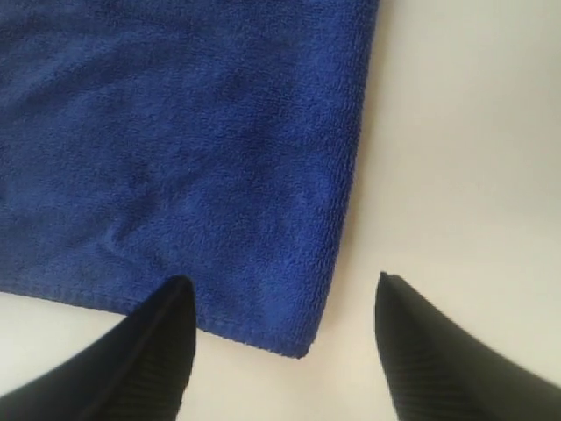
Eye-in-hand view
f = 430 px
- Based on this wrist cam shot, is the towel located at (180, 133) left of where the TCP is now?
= yes
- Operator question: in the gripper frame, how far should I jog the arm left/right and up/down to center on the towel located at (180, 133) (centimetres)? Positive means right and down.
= [-4.0, -3.4]
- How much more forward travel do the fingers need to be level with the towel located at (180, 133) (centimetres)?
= 6.4
